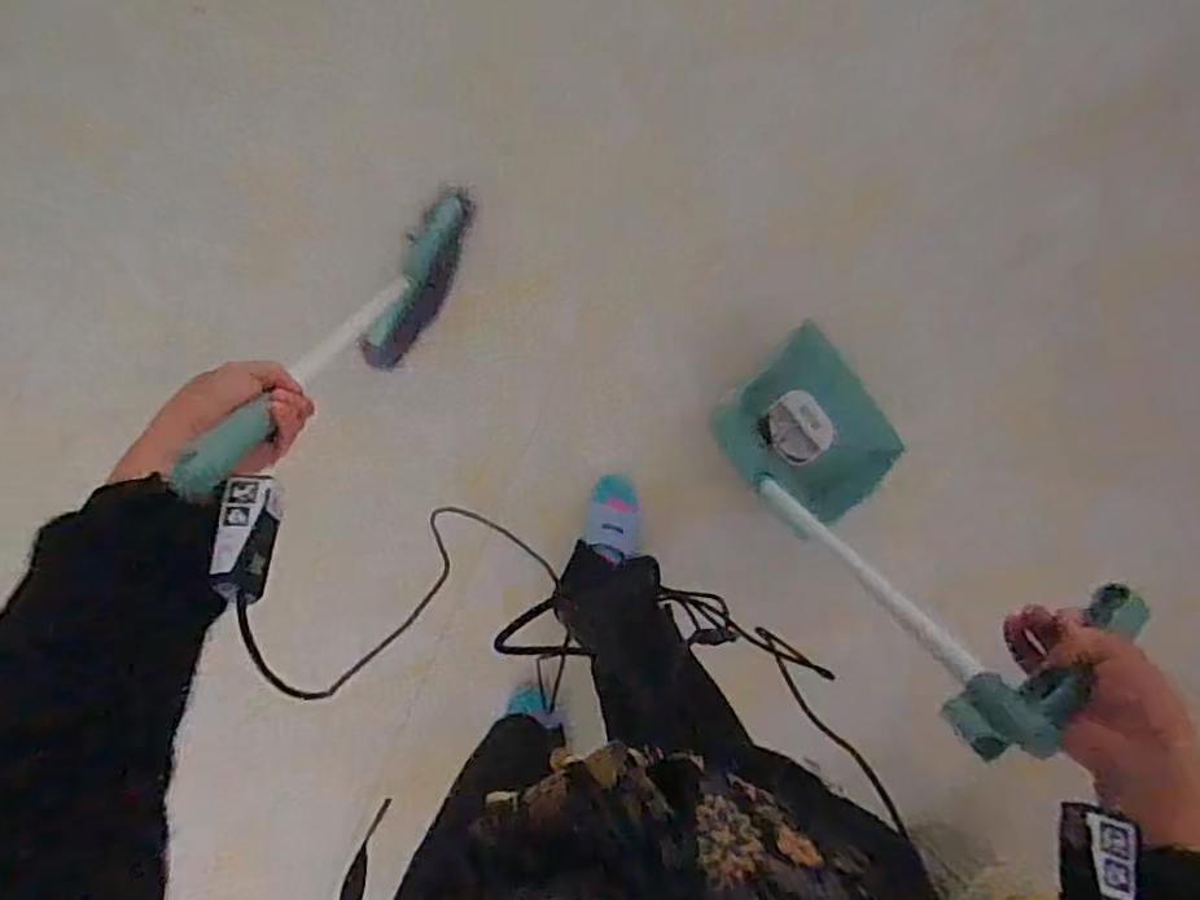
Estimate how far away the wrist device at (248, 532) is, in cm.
42.0
